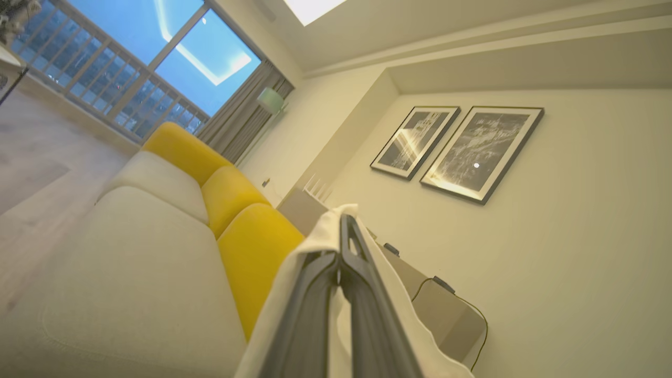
The grey seat @ 132,262 vs point 288,171: is the first one farther from the camera? (Y/N) -> N
Give the 3D distance separating the grey seat @ 132,262 and point 253,59. Report lengths in feet. -> about 12.1 feet
Estimate how far from the lens point 128,292 is. Report lengths in feet. -> about 2.1 feet
